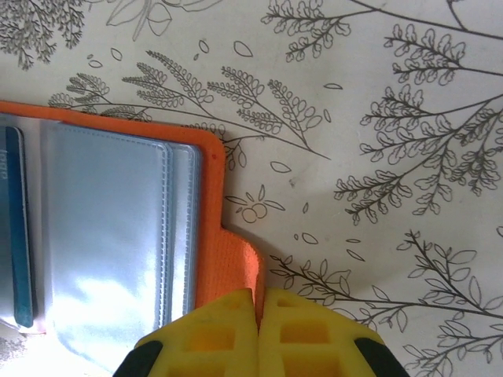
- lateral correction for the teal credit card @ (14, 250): left
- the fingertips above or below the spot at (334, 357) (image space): above
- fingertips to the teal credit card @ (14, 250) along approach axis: 38 mm
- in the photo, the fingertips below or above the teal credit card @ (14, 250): below
